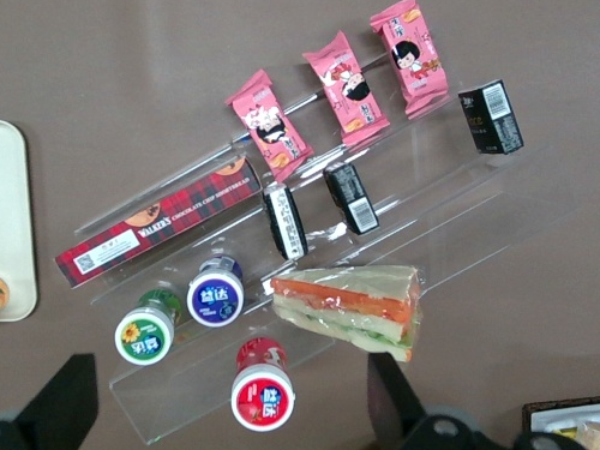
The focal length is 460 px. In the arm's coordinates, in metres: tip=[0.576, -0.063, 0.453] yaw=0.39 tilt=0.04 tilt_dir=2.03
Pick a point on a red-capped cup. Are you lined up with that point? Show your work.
Red-capped cup: pixel (263, 389)
Where the gripper would land: (261, 210)
Error right in the picture ≈ 0.003 m
Error up in the picture ≈ -0.133 m
Picture right, in the arm's axes = (cos(yaw), sin(yaw)) = (cos(0.39), sin(0.39)) = (0.925, 0.380)
Picture up, in the arm's axes = (-sin(yaw), cos(yaw)) = (-0.380, 0.925)
Move = error right × picture right + error up × picture up = 0.003 × (0.925, 0.380) + (-0.133) × (-0.380, 0.925) = (0.053, -0.122) m
Goal = tip + move = (0.576, -0.063) + (0.053, -0.122) = (0.629, -0.185) m
Length of the move = √(0.053² + (-0.122)²) = 0.133 m
Lined up (within 0.02 m)? 0.133 ≥ 0.02, so no
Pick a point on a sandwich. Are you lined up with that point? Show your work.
Sandwich: pixel (347, 310)
Where the gripper would land: (261, 210)
Error right in the picture ≈ 0.078 m
Error up in the picture ≈ -0.069 m
Picture right, in the arm's axes = (cos(yaw), sin(yaw)) = (cos(0.39), sin(0.39)) = (0.925, 0.380)
Picture up, in the arm's axes = (-sin(yaw), cos(yaw)) = (-0.380, 0.925)
Move = error right × picture right + error up × picture up = 0.078 × (0.925, 0.380) + (-0.069) × (-0.380, 0.925) = (0.098, -0.034) m
Goal = tip + move = (0.576, -0.063) + (0.098, -0.034) = (0.674, -0.097) m
Length of the move = √(0.098² + (-0.034)²) = 0.104 m
Lined up (within 0.02 m)? 0.104 ≥ 0.02, so no
